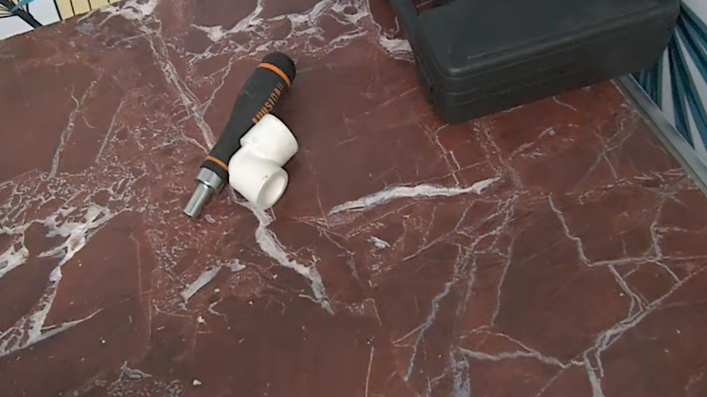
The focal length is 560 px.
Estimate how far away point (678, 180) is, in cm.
40.5
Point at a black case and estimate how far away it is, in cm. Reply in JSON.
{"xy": [533, 9], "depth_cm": 43.0}
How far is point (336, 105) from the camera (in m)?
0.49
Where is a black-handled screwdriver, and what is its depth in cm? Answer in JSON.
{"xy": [266, 86], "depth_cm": 47.3}
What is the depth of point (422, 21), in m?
0.44
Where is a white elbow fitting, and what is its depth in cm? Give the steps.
Position in the image: (255, 166)
Edge pixels: (244, 197), (285, 124)
Apparent size = sqrt((285 - 244)^2 + (197 - 124)^2) = 84 px
True size ≈ 6.1 cm
Distance = focal length * true size / apparent size = 560 * 6.1 / 84 = 40.7 cm
